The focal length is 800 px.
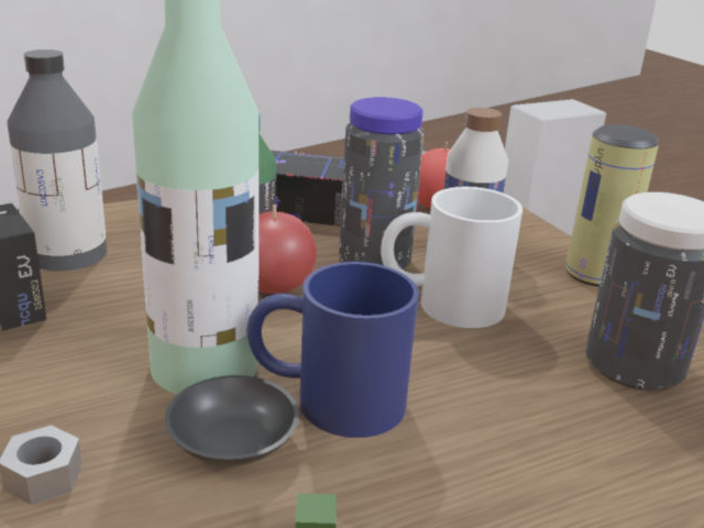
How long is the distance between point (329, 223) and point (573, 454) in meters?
0.366

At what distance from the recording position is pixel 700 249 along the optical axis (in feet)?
1.702

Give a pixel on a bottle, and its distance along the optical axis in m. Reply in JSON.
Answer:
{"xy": [57, 166], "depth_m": 0.637}

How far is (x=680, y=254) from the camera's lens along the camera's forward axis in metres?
0.520

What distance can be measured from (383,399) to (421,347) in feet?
0.375

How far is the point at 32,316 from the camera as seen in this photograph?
0.599 m

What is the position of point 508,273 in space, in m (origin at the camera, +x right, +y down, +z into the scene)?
(0.123, 0.007, 0.628)

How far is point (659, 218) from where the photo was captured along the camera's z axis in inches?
20.75

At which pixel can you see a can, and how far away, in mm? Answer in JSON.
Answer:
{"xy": [605, 194], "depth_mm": 668}

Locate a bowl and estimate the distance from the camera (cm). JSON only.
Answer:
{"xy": [231, 419], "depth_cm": 50.9}

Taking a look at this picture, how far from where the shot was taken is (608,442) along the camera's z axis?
1.699 ft

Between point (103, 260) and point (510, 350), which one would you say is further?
point (103, 260)

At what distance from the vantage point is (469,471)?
0.485 meters

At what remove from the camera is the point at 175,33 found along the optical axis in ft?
1.465

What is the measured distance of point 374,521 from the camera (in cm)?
44.4

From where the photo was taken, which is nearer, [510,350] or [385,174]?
[510,350]

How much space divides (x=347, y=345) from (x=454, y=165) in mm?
278

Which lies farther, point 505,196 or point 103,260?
point 103,260

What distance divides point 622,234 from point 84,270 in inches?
17.22

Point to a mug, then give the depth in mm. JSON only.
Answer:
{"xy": [347, 348], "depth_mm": 476}

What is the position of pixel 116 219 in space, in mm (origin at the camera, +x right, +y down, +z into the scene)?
(-232, -44, 778)
